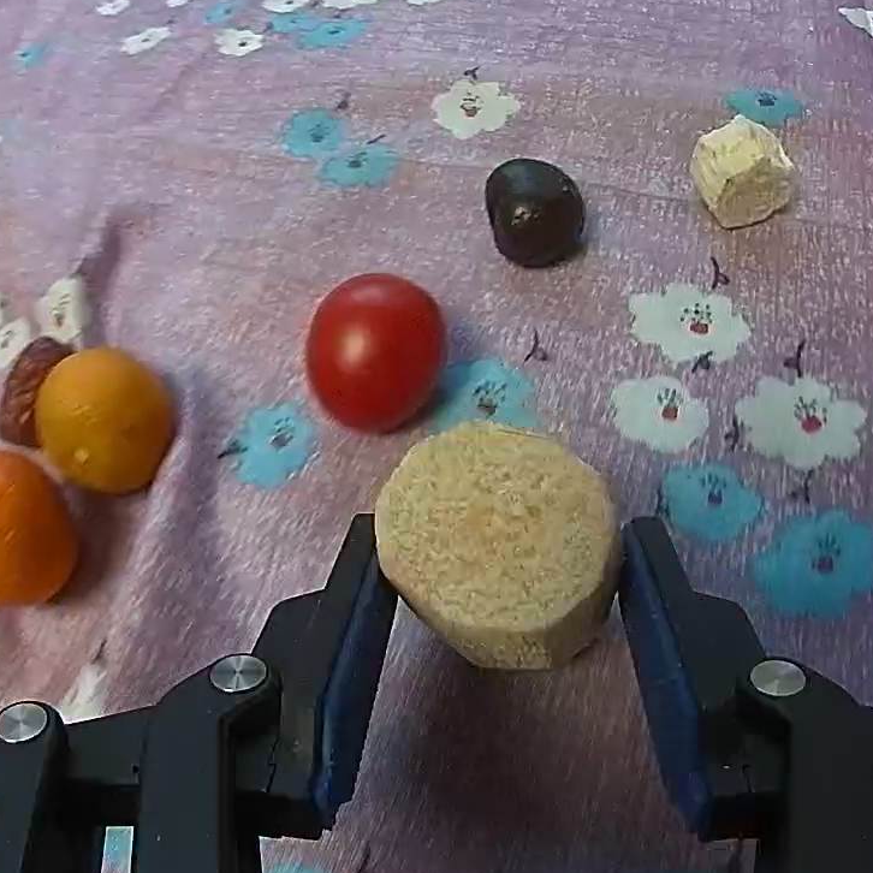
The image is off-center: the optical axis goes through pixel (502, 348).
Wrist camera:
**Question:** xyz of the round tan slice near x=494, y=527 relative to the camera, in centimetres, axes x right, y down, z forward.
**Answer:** (-0.1, 2.6, 10.3)

